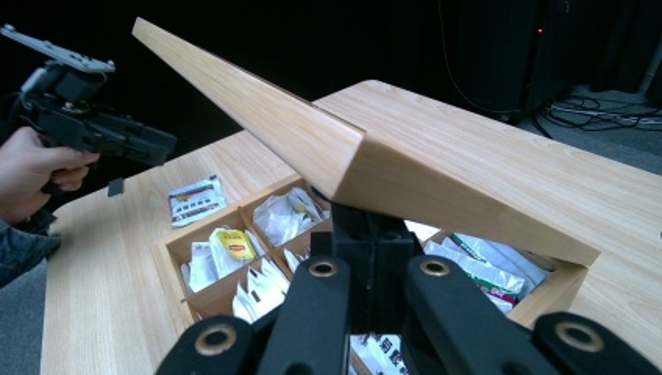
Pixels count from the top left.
**Question:** Estimate depth: the surface at [114, 197]. Measure in m. Number only.
**Answer:** 0.490

**Question:** Distance of the tea box at [188, 300] from the lens (m)? Number only.
**Answer:** 0.234

**Question:** Ranking the surface at [626, 128] and the surface at [33, 308] by distance from the camera, which comes out farther?
**Answer:** surface at [626, 128]

**Question:** Compute the depth of the surface at [628, 222] in camera coordinates. Measure in m. Number only.
**Answer:** 0.327

